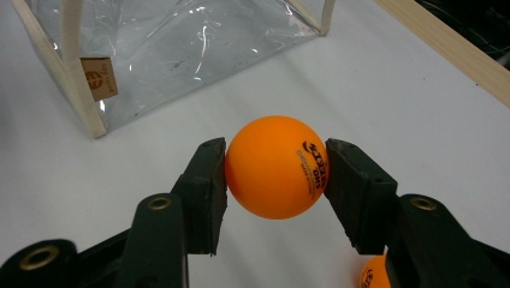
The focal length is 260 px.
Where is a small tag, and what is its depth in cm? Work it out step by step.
Pixel: (98, 77)
Edge pixels: (94, 58), (106, 97)
Apparent size = sqrt((106 - 94)**2 + (97 - 58)**2) = 41 px
Physical size ~ 2.9 cm
Distance from the camera = focal length * physical size / apparent size = 260 * 2.9 / 41 = 18.4 cm
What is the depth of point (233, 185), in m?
0.081
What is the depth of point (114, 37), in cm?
24.7
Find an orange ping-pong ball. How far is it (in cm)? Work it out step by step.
Pixel: (265, 162)
Edge pixels: (280, 115), (280, 219)
Apparent size = 219 - 115 = 104 px
Physical size ~ 3.2 cm
Distance from the camera = focal length * physical size / apparent size = 260 * 3.2 / 104 = 8.0 cm
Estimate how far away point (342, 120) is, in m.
0.233
